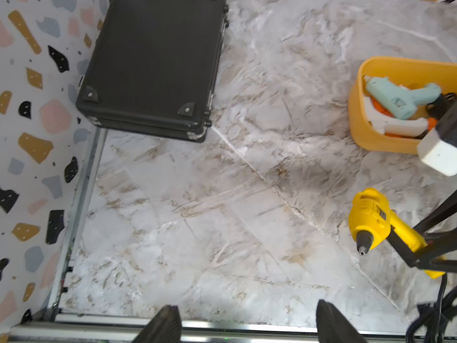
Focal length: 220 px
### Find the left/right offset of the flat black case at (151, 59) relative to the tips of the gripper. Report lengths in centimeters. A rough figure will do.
left: 17

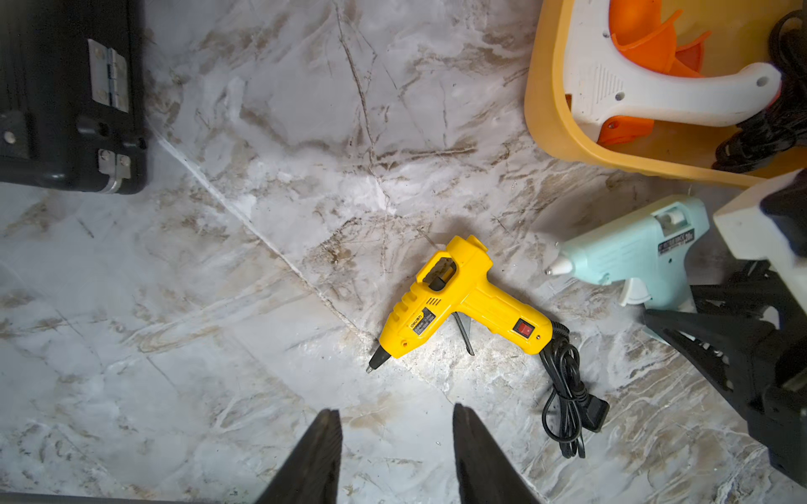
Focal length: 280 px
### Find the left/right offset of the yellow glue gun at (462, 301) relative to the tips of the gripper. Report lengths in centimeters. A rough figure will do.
right: 5

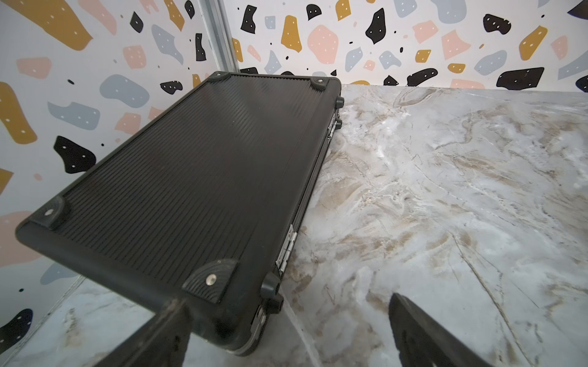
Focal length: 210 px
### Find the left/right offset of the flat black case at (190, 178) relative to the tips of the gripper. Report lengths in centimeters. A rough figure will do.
left: 9

